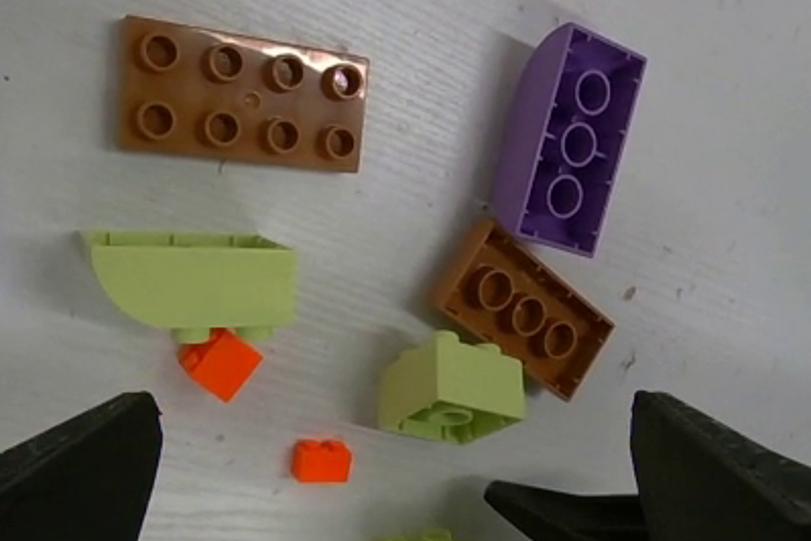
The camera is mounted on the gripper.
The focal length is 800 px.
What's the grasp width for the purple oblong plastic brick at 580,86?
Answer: 0.037 metres
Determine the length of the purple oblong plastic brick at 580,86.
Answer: 0.063 metres
